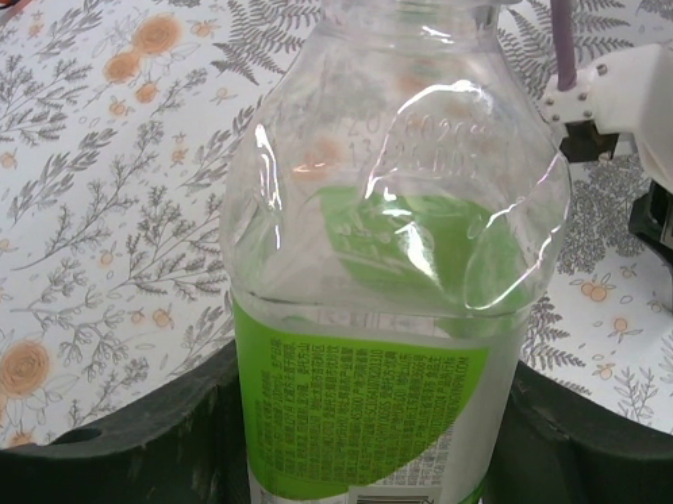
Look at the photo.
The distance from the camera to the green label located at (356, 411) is 8 centimeters.
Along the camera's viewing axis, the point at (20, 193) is 44 centimeters out.
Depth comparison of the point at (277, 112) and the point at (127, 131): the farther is the point at (127, 131).
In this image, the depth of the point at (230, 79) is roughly 45 centimeters.
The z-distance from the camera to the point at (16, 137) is 46 centimeters.
